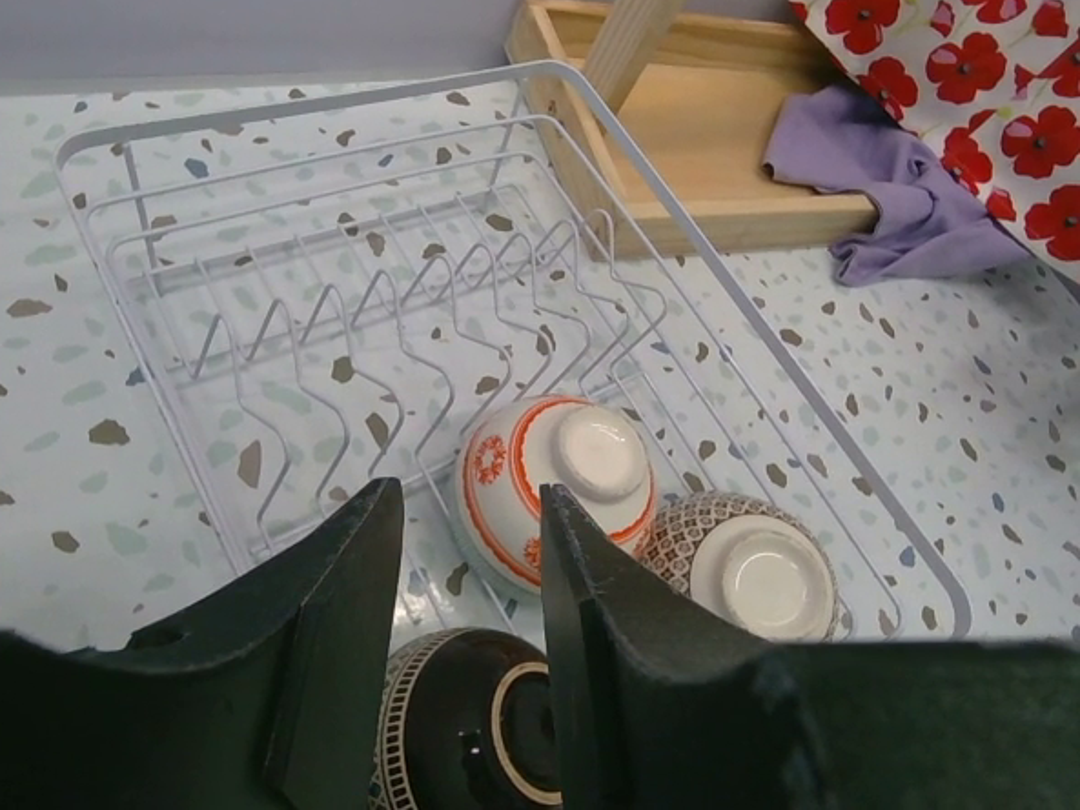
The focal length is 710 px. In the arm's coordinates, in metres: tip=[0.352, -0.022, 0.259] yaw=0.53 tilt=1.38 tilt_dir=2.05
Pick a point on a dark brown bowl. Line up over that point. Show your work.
Dark brown bowl: at (472, 729)
Going straight down, the gripper lands at: (345, 668)
Error right in the picture ~ 0.042 m
Error up in the picture ~ -0.033 m
Picture right, in the arm's axes = (cos(yaw), sin(yaw)) = (cos(0.53), sin(0.53)) = (0.863, 0.506)
Picture up, in the arm's axes = (-sin(yaw), cos(yaw)) = (-0.506, 0.863)
Move = error right * picture right + error up * picture up = 0.042 * (0.863, 0.506) + (-0.033) * (-0.506, 0.863) = (0.053, -0.007) m
Goal = tip + move = (0.352, -0.022) + (0.053, -0.007) = (0.405, -0.029) m
Distance to move = sqrt(0.053**2 + (-0.007)**2) = 0.053 m
Lined up before moving (within 0.02 m)? 0.053 >= 0.02, so no
